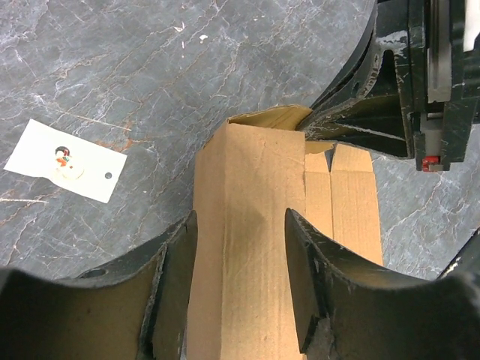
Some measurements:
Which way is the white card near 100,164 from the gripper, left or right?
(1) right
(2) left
(2) left

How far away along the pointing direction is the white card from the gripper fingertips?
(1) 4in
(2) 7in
(1) 4in

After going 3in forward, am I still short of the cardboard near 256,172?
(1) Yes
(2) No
(2) No

